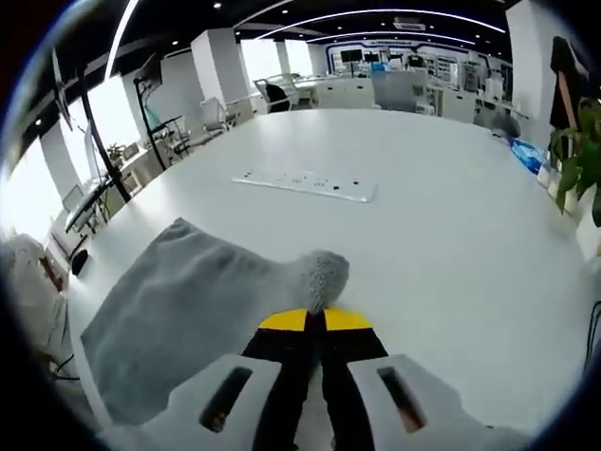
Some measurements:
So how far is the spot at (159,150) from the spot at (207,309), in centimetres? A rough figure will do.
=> 232 cm.
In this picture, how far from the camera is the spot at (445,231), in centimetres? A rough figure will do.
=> 20 cm.
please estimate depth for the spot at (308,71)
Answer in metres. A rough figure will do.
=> 5.10 m.
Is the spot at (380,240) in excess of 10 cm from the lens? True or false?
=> True.
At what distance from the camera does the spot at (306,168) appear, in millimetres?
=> 377 mm.
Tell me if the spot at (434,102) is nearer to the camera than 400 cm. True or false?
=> True.
